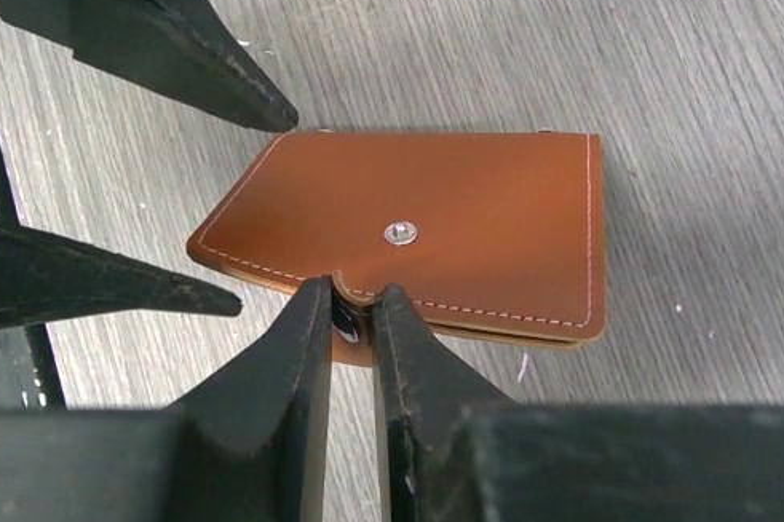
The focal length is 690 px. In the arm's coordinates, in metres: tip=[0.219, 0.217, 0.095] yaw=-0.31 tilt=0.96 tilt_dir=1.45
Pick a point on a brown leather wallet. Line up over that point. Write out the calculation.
Brown leather wallet: pixel (454, 214)
Where the gripper would land: (349, 298)
Offset right in the picture ≈ 0.018 m
Offset up in the picture ≈ 0.019 m
Picture right, in the arm's axes = (cos(yaw), sin(yaw)) = (cos(-0.31), sin(-0.31)) = (0.952, -0.305)
Picture up, in the arm's axes = (-sin(yaw), cos(yaw)) = (0.305, 0.952)
Move = offset right × picture right + offset up × picture up = 0.018 × (0.952, -0.305) + 0.019 × (0.305, 0.952) = (0.023, 0.013) m
New position = tip + move = (0.219, 0.217) + (0.023, 0.013) = (0.242, 0.230) m
Distance to move = √(0.023² + 0.013²) = 0.026 m
Lined up before the move (within 0.02 m)? 0.026 ≥ 0.02, so no
